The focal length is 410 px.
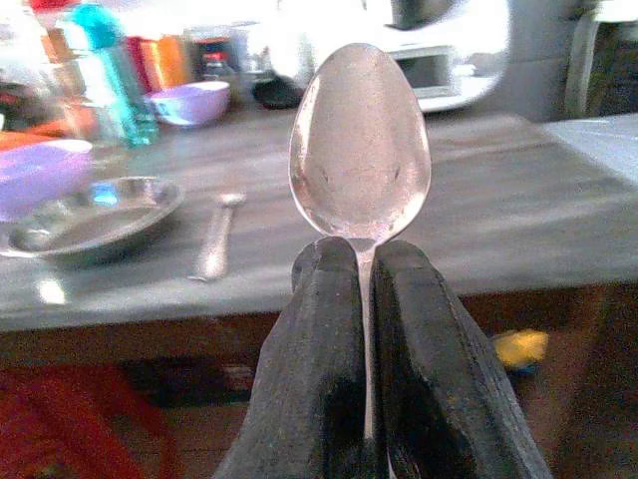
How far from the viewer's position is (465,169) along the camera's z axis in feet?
1.374

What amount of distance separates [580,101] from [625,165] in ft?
1.266

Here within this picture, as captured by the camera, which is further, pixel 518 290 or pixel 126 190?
pixel 126 190

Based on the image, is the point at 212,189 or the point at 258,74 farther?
the point at 258,74

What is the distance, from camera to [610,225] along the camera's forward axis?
296 millimetres

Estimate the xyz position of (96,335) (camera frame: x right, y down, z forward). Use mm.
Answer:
(-168, 77, 304)

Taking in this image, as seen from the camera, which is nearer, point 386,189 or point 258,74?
point 386,189

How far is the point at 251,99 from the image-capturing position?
33.17 inches

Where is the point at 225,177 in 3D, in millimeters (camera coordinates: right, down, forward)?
(-110, -68, 482)

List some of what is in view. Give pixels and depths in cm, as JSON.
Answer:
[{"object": "spoon", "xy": [360, 145], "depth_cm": 12.1}]

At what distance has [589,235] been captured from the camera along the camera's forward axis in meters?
0.289

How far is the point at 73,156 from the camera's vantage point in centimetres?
42.2

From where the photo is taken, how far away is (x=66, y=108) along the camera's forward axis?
558mm

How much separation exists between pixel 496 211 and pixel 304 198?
255 millimetres

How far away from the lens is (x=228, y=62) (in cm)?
79.0

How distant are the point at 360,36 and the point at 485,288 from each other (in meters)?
0.479

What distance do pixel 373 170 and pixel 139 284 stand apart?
0.249 metres

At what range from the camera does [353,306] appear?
0.069 metres
